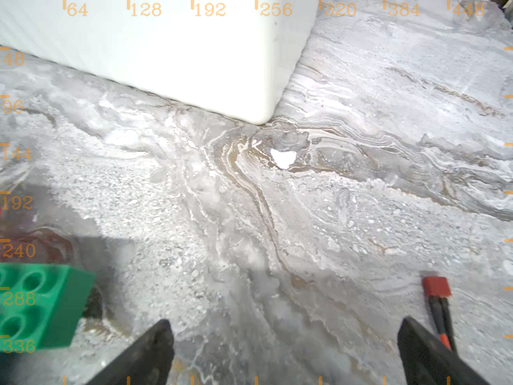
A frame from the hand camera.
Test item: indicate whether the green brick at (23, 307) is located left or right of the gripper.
Left
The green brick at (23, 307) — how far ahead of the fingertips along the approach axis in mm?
Roughly 8 mm
